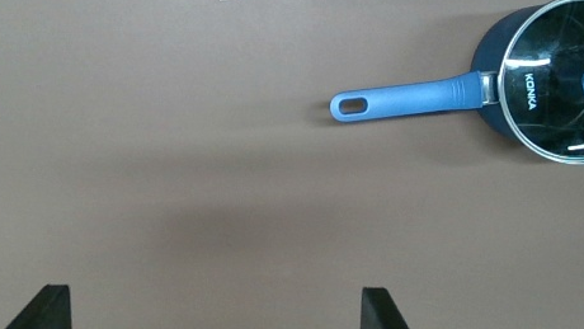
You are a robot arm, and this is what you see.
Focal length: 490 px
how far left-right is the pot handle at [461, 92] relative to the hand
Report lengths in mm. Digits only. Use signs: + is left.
-223
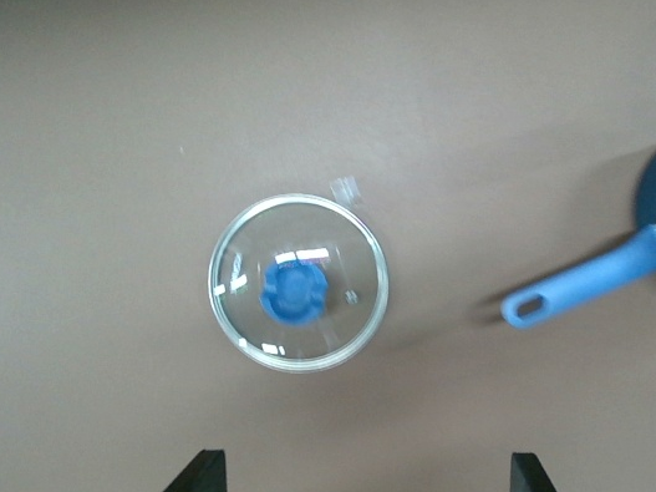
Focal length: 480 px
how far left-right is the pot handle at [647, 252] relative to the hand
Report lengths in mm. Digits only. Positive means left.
-223
